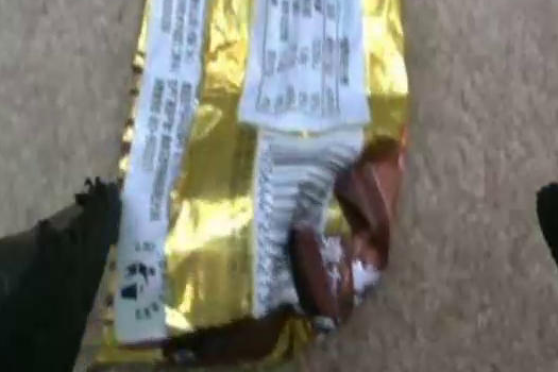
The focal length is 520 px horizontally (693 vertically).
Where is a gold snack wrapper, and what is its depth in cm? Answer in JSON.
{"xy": [261, 166], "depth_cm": 12.1}
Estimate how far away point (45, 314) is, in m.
0.09
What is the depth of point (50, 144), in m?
0.13
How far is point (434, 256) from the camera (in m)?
0.13
